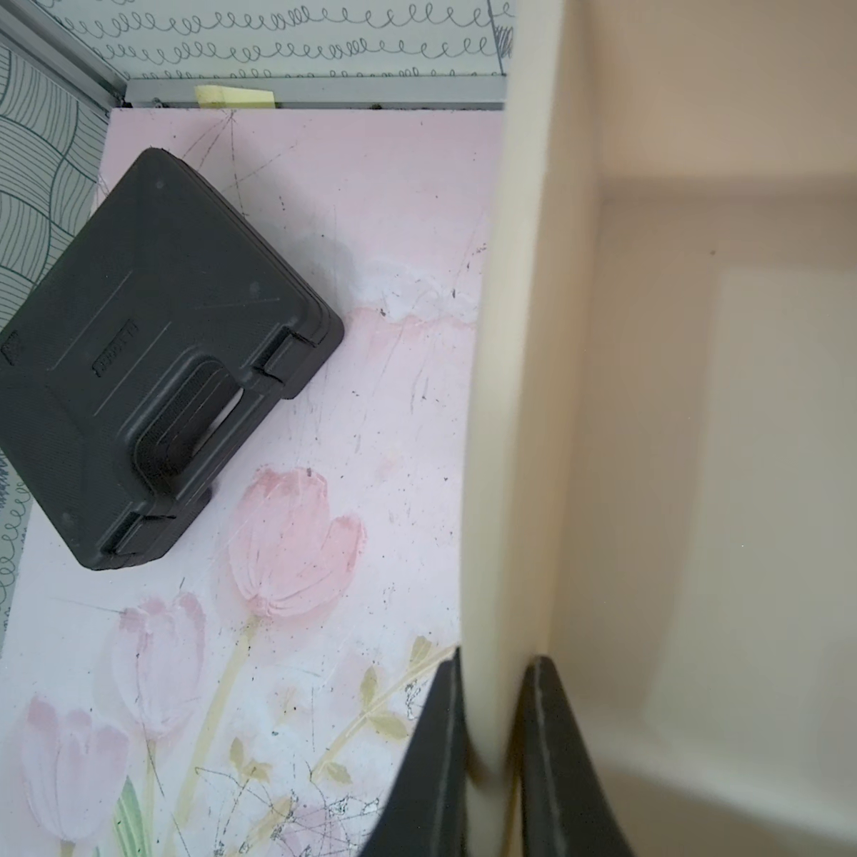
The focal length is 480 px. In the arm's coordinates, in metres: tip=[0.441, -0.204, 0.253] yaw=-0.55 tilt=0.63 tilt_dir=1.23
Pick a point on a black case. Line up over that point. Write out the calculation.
Black case: at (170, 319)
Spot straight below the gripper: (546, 552)
Offset right in the picture ≈ -0.248 m
Offset up in the picture ≈ 0.147 m
Picture right, in the arm's axes = (cos(yaw), sin(yaw)) = (cos(-0.55), sin(-0.55)) = (0.853, -0.523)
Picture up, in the arm's axes = (-sin(yaw), cos(yaw)) = (0.523, 0.853)
Move = offset right * picture right + offset up * picture up = -0.248 * (0.853, -0.523) + 0.147 * (0.523, 0.853) = (-0.135, 0.255) m
Goal = tip + move = (0.441, -0.204) + (-0.135, 0.255) = (0.306, 0.051) m
Distance to move = sqrt((-0.135)^2 + 0.255^2) = 0.289 m
Already lined up (within 0.02 m)? 0.289 >= 0.02, so no
